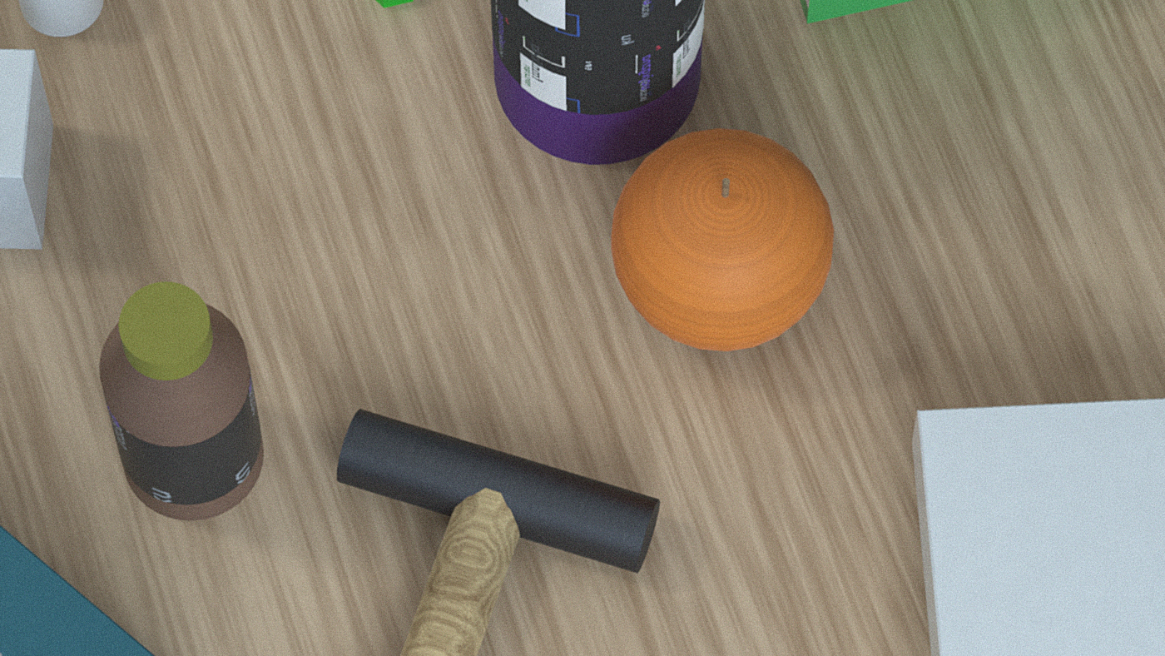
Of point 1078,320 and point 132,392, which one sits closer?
point 132,392

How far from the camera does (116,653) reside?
1412mm

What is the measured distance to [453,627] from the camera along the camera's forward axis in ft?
4.80

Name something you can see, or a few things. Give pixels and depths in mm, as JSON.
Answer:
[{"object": "hammer", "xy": [487, 519], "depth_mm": 1480}]

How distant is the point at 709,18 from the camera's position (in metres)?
1.59

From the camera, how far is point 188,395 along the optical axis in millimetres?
1427

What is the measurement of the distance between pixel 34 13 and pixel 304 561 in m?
0.23

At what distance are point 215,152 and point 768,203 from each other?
21.7 cm

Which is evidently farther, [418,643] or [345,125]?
[345,125]

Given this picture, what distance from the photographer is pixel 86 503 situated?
1510mm

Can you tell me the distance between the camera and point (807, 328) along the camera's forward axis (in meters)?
1.54

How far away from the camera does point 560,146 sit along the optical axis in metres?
1.56

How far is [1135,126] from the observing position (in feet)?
5.15

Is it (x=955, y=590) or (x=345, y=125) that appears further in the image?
(x=345, y=125)

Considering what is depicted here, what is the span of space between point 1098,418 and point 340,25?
319 millimetres

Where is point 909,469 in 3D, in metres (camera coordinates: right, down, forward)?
(0.115, 0.050, 1.514)

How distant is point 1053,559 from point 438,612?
0.21 m

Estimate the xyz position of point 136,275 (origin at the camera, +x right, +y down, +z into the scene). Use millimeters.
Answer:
(-160, -19, 1546)
